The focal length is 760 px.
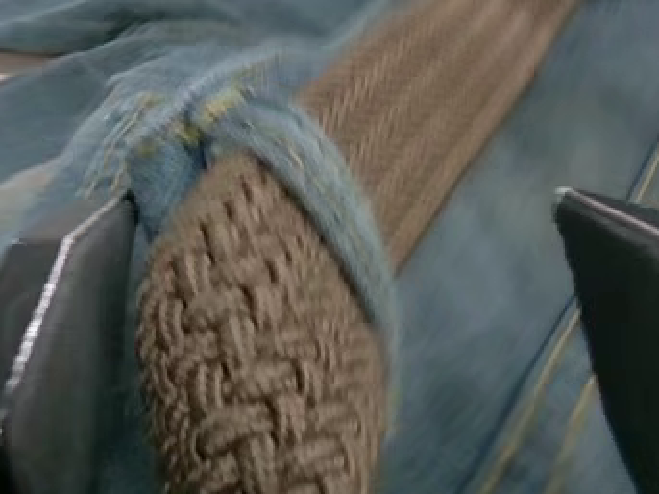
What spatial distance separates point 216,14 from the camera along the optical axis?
25.9 cm

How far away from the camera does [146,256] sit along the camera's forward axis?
0.092 meters

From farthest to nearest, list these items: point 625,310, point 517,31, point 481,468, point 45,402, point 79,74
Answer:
point 79,74 > point 517,31 > point 481,468 > point 625,310 > point 45,402

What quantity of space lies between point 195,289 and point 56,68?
0.193 metres

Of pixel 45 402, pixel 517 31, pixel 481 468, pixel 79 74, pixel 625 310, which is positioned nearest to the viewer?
pixel 45 402

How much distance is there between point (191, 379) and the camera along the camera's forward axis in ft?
0.246

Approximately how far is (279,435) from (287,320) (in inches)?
0.56

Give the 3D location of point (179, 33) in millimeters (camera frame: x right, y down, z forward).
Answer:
(-54, -77, 263)

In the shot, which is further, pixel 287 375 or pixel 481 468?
pixel 481 468

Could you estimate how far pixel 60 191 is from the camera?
0.415ft

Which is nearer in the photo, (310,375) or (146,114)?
(310,375)

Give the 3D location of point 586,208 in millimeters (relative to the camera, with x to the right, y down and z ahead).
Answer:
(32, -5, 95)

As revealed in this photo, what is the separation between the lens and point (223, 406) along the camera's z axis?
0.239 feet

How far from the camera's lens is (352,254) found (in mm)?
94

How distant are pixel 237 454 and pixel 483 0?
0.133 meters

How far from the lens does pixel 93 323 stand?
0.244ft

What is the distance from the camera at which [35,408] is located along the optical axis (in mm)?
62

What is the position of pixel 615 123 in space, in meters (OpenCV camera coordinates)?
(0.061, -0.026, 0.162)

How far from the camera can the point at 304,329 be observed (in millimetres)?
83

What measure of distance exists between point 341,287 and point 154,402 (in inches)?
1.04

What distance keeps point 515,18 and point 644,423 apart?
0.118 metres

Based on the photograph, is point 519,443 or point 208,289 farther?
point 519,443

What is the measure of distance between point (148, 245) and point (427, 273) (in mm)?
55
